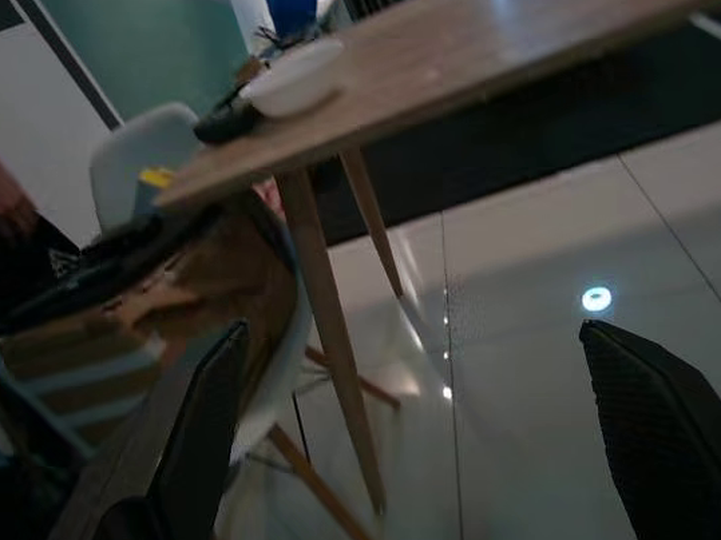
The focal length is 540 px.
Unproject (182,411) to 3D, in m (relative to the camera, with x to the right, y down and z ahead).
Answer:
(-0.025, 0.020, 0.077)

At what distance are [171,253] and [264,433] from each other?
0.865ft

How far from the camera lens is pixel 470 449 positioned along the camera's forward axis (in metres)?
0.96

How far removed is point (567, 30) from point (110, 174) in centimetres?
74.6

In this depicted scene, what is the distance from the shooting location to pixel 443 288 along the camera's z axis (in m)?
1.34

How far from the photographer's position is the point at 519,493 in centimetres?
86.3

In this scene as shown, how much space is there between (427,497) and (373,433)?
0.19 meters

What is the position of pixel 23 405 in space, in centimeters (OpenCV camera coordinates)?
(-42.0, 16.9, 67.5)

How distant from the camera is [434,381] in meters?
1.13

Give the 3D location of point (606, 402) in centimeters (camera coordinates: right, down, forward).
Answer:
(4.5, 2.4, 10.0)

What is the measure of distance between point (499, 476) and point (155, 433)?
92.2 cm

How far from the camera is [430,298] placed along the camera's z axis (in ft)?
4.38

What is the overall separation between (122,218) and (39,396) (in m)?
0.36

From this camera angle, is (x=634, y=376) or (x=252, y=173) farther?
(x=252, y=173)

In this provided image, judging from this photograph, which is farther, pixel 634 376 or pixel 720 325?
pixel 720 325

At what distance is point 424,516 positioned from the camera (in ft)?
2.96

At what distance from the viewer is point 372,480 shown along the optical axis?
3.038ft

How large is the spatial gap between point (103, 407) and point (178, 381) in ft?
2.09

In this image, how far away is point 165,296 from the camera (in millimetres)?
638

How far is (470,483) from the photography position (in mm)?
913

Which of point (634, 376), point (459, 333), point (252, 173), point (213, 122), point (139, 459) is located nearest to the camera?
point (139, 459)

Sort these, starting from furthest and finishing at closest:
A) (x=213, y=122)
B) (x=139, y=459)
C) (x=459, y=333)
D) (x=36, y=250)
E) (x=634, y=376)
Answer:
(x=459, y=333), (x=36, y=250), (x=213, y=122), (x=634, y=376), (x=139, y=459)

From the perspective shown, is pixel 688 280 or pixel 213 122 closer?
pixel 213 122
